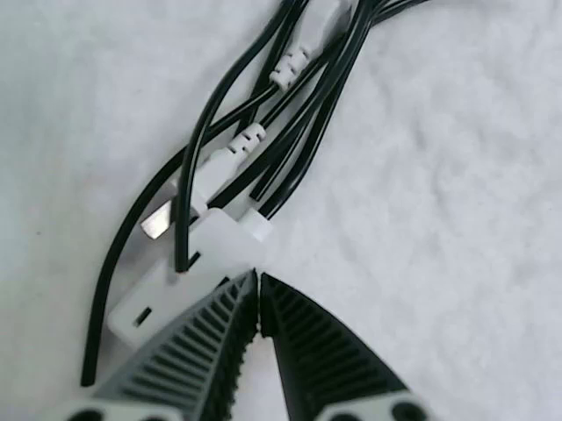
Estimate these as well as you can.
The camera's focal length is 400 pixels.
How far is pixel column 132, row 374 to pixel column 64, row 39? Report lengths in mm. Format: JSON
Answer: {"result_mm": 145}
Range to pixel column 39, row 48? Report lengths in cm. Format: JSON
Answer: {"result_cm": 16.5}
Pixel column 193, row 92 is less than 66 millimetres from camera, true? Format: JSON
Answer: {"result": false}
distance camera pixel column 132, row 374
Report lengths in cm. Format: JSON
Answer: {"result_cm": 8.6}
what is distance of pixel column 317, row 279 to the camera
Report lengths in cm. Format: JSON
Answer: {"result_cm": 14.6}
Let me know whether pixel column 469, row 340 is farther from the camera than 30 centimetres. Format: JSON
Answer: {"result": false}
